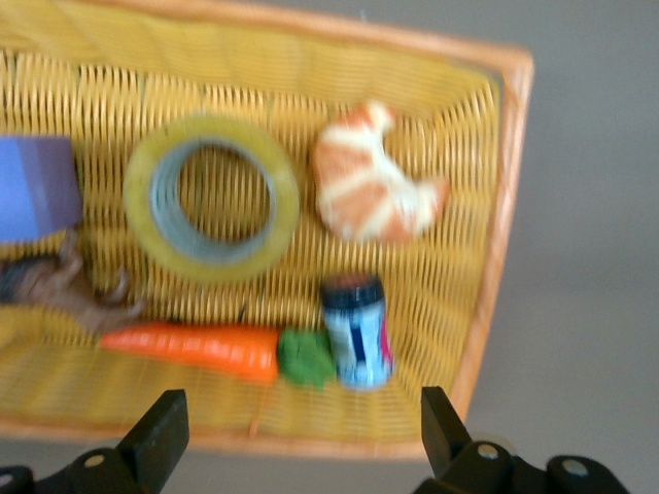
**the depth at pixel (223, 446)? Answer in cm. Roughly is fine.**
29 cm

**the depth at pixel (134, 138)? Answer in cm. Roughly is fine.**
29 cm

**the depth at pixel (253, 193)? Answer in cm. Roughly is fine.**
30 cm

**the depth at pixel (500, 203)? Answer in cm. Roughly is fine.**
26 cm

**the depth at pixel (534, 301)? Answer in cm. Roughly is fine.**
34 cm

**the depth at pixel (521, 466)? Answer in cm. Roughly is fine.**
10 cm

